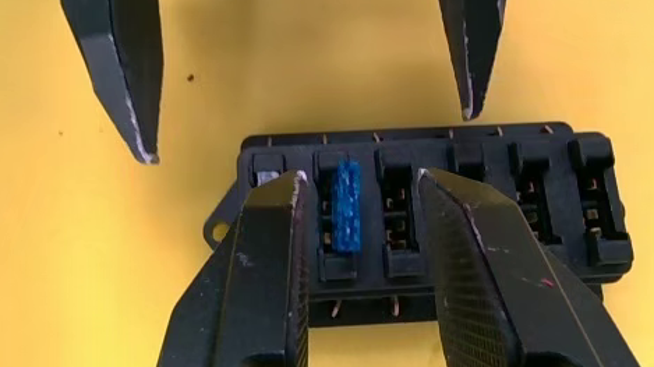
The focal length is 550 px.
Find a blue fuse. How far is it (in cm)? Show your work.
Location: (347, 182)
Edges: (346, 162), (346, 251)
Span in the image = 251 - 162 = 89 px
True span ≈ 2.0 cm
Depth = focal length · true span / span in the image = 550 · 2.0 / 89 = 12.4 cm
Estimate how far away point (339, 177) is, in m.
0.128
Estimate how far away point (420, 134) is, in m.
0.151
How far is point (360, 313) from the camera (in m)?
0.134
